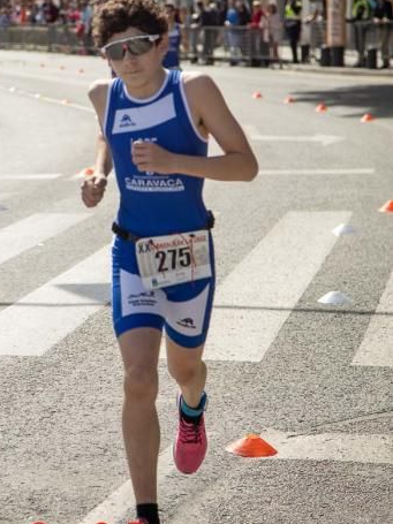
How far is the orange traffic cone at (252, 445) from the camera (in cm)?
562.1
